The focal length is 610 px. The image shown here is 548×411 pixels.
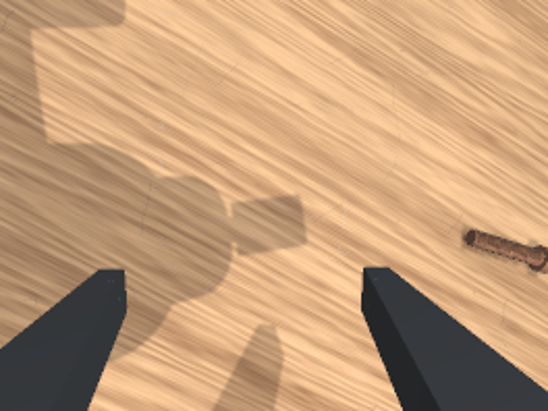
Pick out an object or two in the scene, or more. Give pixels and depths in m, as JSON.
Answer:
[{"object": "bolt", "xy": [513, 252], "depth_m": 0.280}]

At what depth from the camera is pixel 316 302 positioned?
0.798 feet

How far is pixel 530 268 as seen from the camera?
0.293 metres

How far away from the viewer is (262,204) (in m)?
0.246

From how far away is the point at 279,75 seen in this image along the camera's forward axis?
266mm

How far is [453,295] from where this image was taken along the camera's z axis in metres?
0.271

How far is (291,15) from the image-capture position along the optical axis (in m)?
0.278

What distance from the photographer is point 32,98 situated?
0.219 metres
